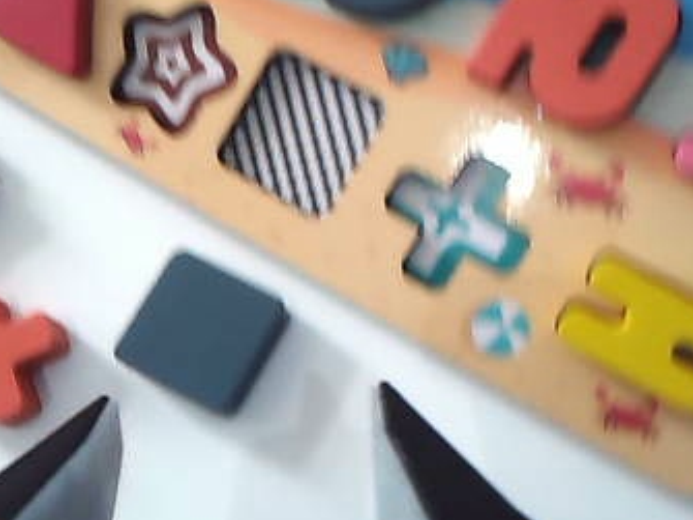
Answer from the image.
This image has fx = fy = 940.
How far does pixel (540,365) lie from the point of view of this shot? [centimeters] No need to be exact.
approximately 19 cm
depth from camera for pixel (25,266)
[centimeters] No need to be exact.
approximately 22 cm
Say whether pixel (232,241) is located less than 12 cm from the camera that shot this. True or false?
false
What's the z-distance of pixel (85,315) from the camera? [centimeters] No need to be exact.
approximately 21 cm
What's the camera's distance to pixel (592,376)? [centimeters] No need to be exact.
approximately 19 cm
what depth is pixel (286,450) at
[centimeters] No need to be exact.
approximately 20 cm
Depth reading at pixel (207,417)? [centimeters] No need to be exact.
approximately 20 cm
